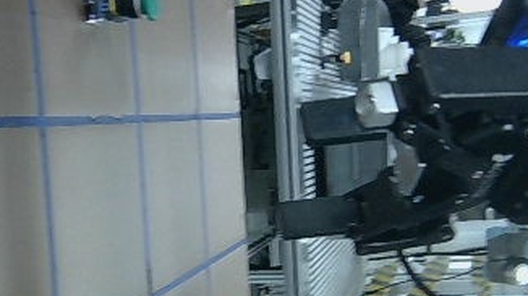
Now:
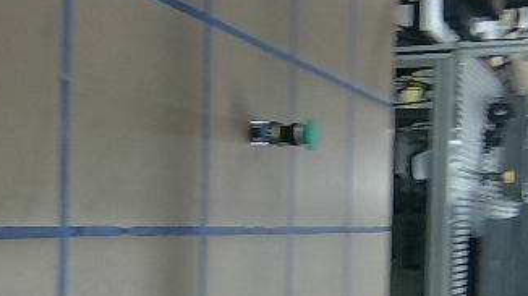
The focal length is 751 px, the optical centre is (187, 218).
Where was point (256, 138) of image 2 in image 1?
[92, 14]
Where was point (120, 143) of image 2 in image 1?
out of view
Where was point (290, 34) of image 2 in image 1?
out of view
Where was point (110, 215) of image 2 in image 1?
out of view
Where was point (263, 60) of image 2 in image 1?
out of view
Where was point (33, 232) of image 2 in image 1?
out of view
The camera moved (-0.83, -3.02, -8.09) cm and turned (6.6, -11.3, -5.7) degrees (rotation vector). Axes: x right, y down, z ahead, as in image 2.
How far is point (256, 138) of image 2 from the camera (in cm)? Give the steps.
Match in image 1: (92, 14)
Lens distortion: small
Without the rotation = (92, 14) rotated by (-6.6, 11.3, 5.7) degrees = (257, 104)
Shift in y = 104 - 138 = -34 px
Pixels from centre = 104 - 218 = -114 px
Depth = (focal length * move down - pixels from centre * move ahead) / shift = (751 * (-3.02) - (-114) * (-8.09)) / (-34) = (-2268.02 - 922.26) / (-34) = -3190.28 / (-34) = 93.8 cm
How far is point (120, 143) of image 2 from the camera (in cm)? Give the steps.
Match in image 1: out of view, so can't triangulate
Depth by eye: about 71.4 cm
